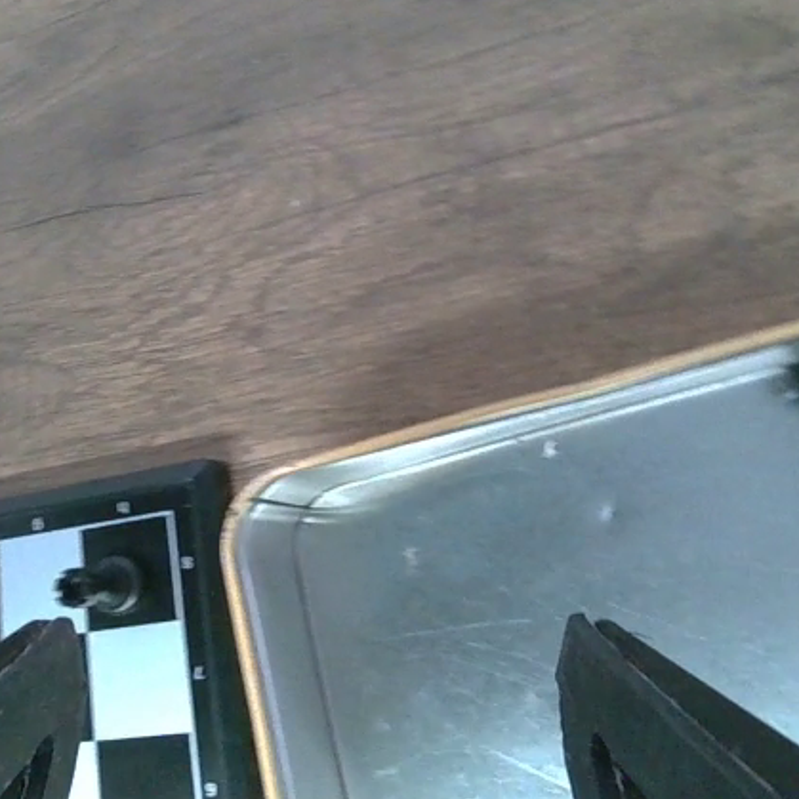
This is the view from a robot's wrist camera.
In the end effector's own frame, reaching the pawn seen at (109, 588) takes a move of 6.1 cm left, 7.1 cm down and 10.1 cm forward.
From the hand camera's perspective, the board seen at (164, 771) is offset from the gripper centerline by 11.7 cm down.
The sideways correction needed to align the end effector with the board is 4.4 cm left.
